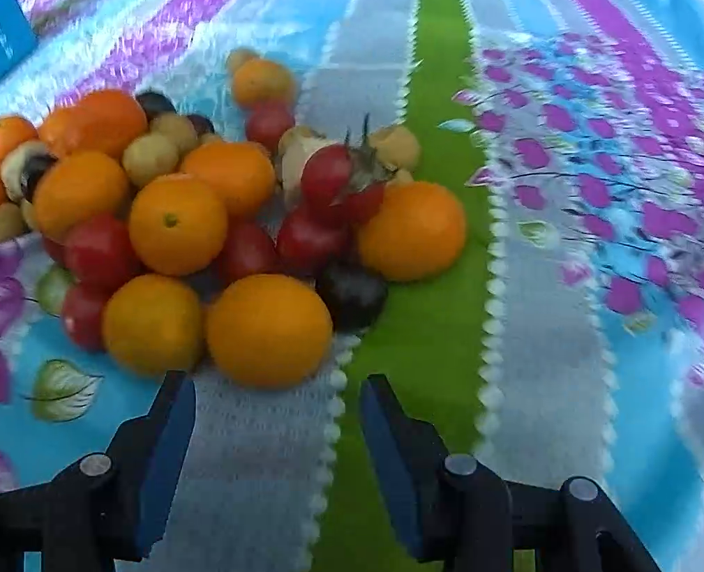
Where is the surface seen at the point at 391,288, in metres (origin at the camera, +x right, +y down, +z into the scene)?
(0.015, 0.001, 0.156)

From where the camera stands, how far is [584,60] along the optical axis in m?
0.27

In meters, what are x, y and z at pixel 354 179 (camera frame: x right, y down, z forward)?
(0.001, -0.033, 0.131)

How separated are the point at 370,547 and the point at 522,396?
0.218 ft

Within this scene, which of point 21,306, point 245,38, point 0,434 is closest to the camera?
point 0,434

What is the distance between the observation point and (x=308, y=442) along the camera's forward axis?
0.12 metres

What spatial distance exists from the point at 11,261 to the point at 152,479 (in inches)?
6.34

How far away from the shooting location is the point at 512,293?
156mm

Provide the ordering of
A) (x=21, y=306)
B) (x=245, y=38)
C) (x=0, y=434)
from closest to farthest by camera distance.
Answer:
(x=0, y=434) < (x=21, y=306) < (x=245, y=38)

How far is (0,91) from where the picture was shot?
0.25 metres

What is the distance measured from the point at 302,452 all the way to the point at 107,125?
14.4 cm

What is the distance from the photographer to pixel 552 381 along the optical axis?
13.1cm

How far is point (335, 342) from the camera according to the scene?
145mm

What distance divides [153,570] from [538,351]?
0.14 meters

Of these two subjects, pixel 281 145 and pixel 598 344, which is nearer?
pixel 598 344

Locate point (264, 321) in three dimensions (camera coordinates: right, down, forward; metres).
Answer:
(-0.025, 0.010, 0.119)

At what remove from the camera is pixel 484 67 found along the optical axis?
24.6cm

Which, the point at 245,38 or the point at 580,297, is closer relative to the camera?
the point at 580,297

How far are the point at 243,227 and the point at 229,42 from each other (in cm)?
20.3

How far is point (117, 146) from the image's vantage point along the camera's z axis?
147 mm

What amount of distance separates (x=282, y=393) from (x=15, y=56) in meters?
0.43

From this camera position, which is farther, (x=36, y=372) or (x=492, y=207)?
(x=492, y=207)

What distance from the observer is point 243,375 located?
0.12 meters
